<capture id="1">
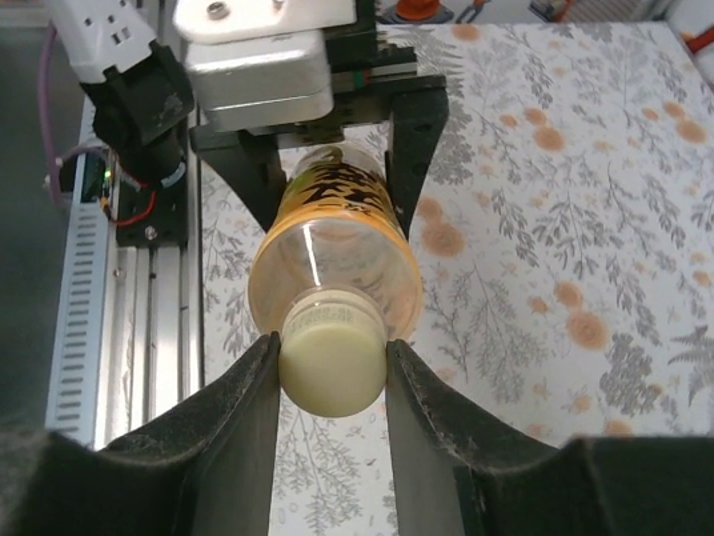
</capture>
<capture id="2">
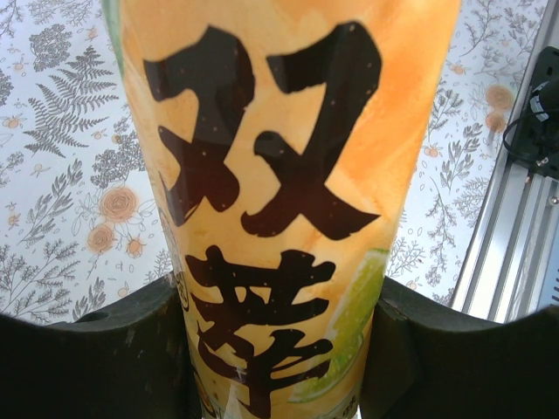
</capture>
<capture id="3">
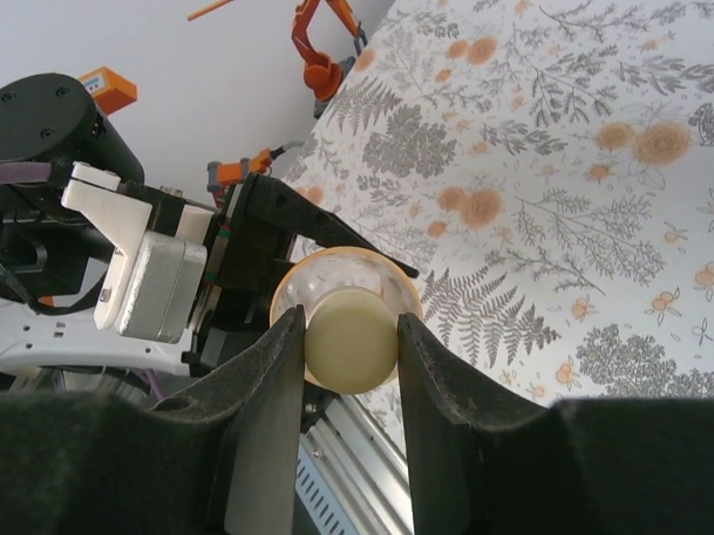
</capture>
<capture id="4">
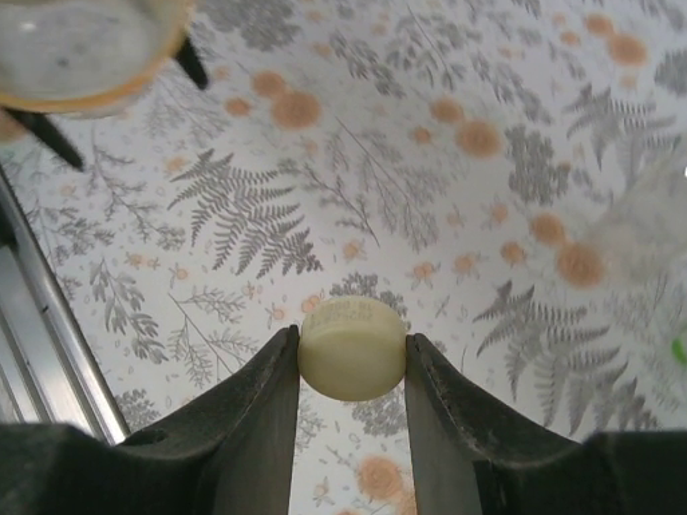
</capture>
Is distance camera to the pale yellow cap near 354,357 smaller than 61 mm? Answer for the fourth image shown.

No

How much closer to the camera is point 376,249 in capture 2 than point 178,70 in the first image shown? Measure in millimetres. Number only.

392

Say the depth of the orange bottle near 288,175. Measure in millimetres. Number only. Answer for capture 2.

57

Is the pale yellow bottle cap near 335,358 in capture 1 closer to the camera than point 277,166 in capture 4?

Yes

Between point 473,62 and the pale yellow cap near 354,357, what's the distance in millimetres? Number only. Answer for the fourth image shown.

464

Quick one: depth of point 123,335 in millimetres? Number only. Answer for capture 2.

62

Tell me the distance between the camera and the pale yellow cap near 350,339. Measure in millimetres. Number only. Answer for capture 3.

140

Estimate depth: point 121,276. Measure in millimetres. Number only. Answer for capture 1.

506

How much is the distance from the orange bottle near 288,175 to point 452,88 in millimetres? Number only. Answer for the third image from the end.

494

